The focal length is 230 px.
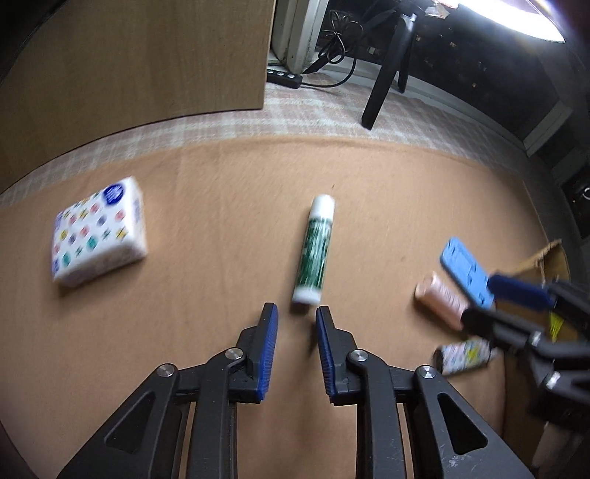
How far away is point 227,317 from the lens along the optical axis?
0.394 ft

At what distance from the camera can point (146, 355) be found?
0.333 feet

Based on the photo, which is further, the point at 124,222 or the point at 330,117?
the point at 330,117

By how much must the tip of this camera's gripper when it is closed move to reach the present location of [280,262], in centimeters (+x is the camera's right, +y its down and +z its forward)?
(-0.9, -2.9, 0.7)

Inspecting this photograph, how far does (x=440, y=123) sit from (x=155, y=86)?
0.395m

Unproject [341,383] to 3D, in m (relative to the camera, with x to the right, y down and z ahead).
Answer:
(0.015, 0.045, 0.068)

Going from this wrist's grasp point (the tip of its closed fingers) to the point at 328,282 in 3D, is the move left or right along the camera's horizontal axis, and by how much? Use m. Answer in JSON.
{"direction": "right", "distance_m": 0.020}

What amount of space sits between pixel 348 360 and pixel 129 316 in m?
0.126

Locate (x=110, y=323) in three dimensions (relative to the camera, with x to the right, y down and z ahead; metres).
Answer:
(-0.117, 0.045, 0.102)

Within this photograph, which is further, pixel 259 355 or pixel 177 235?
pixel 177 235

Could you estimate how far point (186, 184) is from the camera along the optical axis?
0.481 feet

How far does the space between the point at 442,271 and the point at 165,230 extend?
8.23 inches

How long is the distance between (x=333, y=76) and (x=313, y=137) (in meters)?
0.168

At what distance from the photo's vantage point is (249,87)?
17.0 cm

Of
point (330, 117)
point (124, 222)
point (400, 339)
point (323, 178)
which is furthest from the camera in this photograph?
point (330, 117)

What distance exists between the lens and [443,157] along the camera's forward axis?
22.1cm

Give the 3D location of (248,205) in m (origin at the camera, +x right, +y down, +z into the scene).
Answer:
(-0.032, -0.031, 0.148)

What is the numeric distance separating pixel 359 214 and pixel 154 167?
0.166 metres

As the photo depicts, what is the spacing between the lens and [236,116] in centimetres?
18.6

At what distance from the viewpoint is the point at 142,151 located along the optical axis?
0.508 ft

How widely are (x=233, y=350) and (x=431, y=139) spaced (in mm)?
321

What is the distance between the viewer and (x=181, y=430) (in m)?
0.052

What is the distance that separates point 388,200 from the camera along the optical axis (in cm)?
17.2

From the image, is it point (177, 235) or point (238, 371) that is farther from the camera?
point (177, 235)

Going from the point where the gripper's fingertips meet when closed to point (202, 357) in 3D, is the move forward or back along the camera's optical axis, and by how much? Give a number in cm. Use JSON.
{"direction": "back", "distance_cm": 2.2}

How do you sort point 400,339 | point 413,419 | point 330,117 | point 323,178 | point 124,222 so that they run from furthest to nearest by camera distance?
point 330,117
point 323,178
point 400,339
point 124,222
point 413,419

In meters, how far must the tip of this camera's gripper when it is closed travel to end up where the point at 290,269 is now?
0.025
